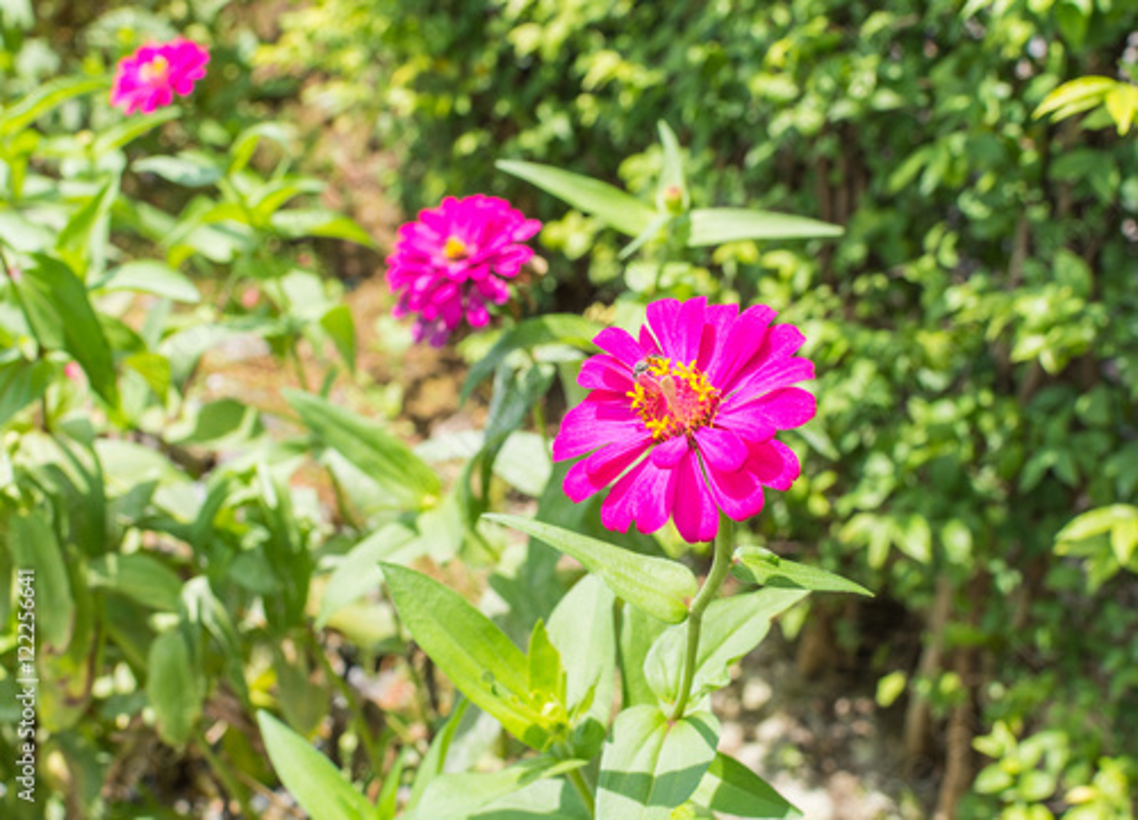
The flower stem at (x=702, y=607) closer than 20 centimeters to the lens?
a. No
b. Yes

a.

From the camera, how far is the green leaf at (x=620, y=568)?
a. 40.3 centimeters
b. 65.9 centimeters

a.

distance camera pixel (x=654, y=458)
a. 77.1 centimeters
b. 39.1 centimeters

b.

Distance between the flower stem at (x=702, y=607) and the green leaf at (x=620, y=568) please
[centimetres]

2.5 centimeters

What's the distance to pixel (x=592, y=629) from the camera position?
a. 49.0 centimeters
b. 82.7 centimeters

a.

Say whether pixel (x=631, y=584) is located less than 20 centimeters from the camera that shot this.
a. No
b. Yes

a.

